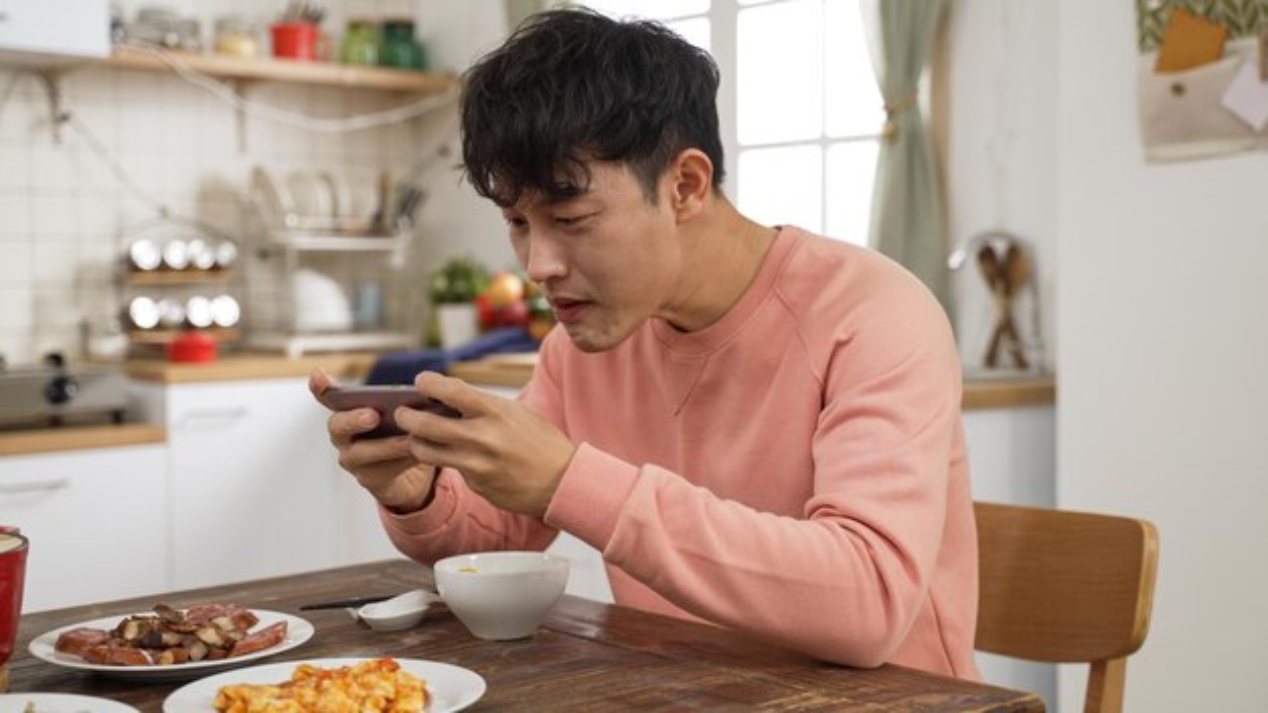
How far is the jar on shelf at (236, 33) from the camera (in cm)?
427.7
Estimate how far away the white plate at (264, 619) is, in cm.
128.2
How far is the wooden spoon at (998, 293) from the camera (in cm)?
324.2
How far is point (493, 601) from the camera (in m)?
1.383
